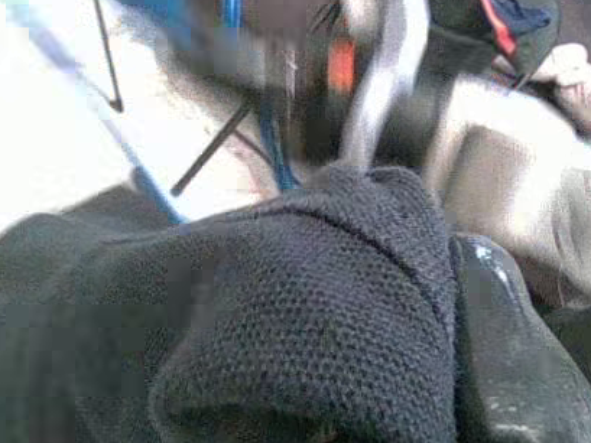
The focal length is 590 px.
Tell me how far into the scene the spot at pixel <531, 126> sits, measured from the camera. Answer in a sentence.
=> I'd say 24.2 cm.
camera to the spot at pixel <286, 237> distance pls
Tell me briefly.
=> Around 6.8 cm.
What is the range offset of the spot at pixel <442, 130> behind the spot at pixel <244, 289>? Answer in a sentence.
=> That's about 17.8 cm.
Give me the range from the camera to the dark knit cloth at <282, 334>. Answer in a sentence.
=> I'd say 5.9 cm.
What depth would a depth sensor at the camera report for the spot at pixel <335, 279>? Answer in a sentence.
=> That's 6.1 cm.
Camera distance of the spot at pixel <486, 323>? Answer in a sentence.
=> That's 6.5 cm.
